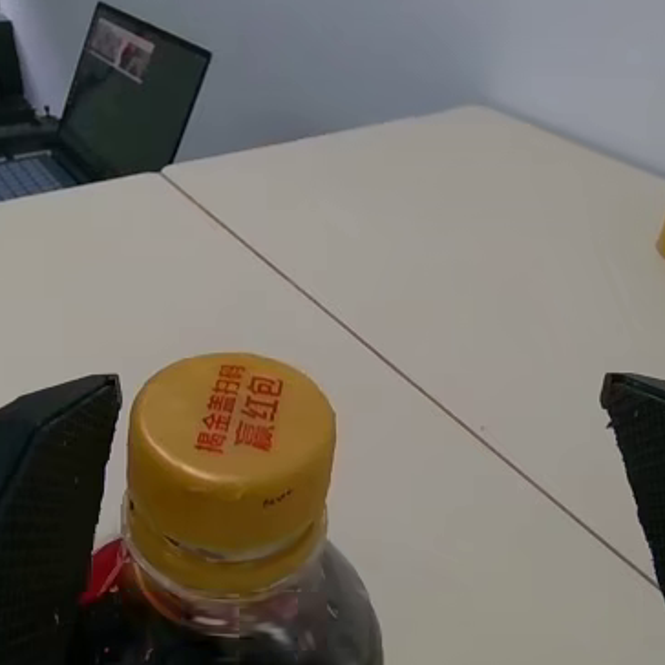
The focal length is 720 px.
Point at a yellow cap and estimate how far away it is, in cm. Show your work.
Location: (231, 439)
Edges: (213, 589), (242, 353)
Apparent span = √((242 − 213)² + (589 − 353)²) = 238 px
Actual span ≈ 3.4 cm
Depth = focal length × actual span / apparent span = 720 × 3.4 / 238 = 10.3 cm
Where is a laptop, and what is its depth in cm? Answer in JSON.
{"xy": [137, 83], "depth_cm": 94.6}
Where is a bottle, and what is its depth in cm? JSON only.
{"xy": [227, 649], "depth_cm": 10.7}
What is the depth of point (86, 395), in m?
0.087
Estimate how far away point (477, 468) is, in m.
0.344
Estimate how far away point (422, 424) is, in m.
0.370
